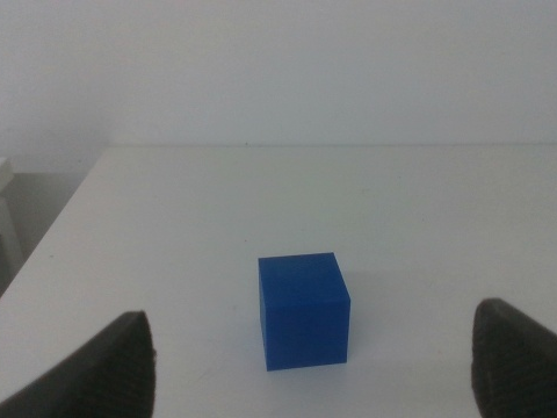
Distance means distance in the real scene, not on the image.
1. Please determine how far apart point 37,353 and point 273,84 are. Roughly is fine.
0.38 metres
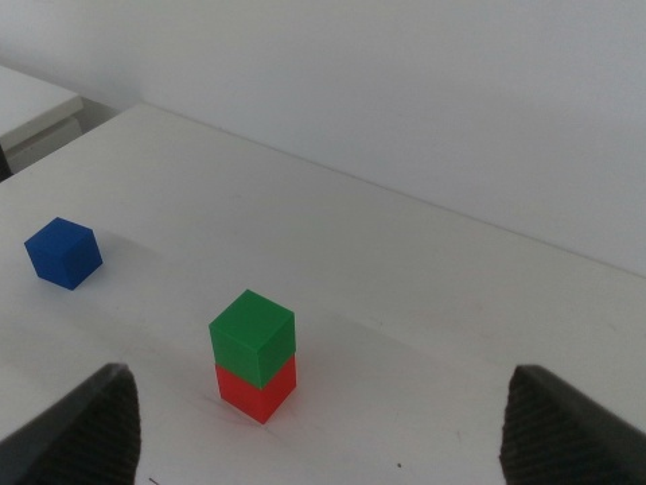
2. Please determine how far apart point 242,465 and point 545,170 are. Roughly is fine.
0.43 metres
